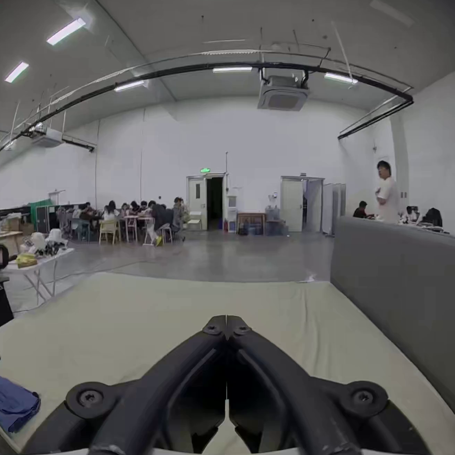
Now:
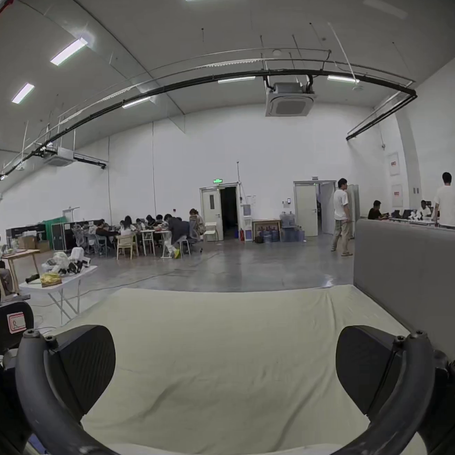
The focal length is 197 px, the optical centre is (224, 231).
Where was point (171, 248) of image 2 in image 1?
[154, 235]
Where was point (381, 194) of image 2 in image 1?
[369, 195]
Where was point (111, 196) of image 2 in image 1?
[97, 180]
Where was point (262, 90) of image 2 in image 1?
[256, 82]
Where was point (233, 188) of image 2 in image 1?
[220, 178]
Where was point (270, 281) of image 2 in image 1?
[250, 273]
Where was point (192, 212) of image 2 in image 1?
[177, 200]
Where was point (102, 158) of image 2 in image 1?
[91, 141]
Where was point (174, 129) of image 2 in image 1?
[165, 115]
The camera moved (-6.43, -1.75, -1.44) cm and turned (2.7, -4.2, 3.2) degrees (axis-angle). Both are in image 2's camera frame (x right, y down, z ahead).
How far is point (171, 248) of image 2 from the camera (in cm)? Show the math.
Match in image 1: (154, 235)
Lens distortion: small
Corrected for the turn = (154, 235) rotated by (-2.7, 4.2, -3.2) degrees = (170, 248)
Shift in x = 170 - 171 = -1 px, too small to triangulate
Estimated depth: about 503.3 cm
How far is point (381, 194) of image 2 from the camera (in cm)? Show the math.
Match in image 1: (369, 195)
Lens distortion: too large to triangulate
Estimated depth: about 599.7 cm
